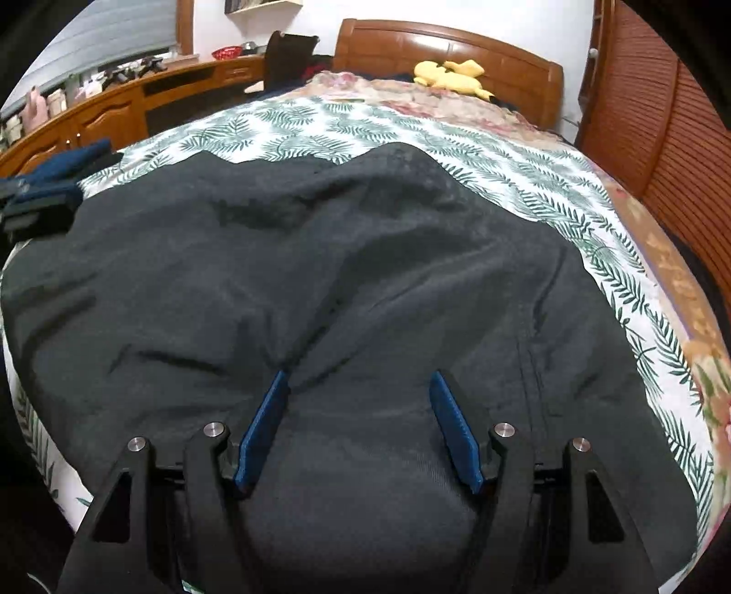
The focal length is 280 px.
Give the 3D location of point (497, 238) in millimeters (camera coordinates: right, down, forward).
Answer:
(102, -48, 183)

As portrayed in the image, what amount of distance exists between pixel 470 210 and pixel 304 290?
0.506 feet

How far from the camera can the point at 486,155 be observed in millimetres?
473

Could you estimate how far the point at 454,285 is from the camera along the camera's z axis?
146mm

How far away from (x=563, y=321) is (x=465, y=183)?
27.6cm

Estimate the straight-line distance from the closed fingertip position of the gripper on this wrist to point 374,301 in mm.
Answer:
39

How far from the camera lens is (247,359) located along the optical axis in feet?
0.384

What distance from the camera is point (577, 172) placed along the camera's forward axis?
18.80 inches

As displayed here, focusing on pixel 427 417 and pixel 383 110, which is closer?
pixel 427 417

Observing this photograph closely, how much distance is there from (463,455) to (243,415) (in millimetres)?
69

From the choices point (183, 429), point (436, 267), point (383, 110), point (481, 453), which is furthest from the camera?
point (383, 110)

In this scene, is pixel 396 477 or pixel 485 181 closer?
pixel 396 477

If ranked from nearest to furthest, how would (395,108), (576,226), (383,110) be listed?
(576,226) → (383,110) → (395,108)

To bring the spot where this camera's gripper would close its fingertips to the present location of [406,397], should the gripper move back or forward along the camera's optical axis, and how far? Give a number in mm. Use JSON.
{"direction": "back", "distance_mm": 19}

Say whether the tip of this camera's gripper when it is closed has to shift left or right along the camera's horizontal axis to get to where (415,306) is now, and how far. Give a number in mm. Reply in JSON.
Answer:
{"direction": "right", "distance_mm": 27}

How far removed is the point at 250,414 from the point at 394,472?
0.051 metres

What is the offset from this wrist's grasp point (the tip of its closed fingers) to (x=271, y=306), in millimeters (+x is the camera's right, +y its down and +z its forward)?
(-45, -35, 7)

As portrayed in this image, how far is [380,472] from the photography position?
8.1 centimetres

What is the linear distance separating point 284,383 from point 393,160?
0.607 ft

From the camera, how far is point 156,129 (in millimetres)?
902

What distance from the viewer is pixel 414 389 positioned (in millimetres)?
113

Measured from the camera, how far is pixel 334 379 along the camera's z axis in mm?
115

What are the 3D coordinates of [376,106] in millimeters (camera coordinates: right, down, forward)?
(59, -619, 723)

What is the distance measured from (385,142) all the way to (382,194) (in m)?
0.348

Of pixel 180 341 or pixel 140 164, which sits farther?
pixel 140 164

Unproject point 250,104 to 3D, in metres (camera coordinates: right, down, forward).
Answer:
(-0.393, -0.727, 0.781)

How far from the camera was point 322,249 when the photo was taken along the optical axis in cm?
15.7
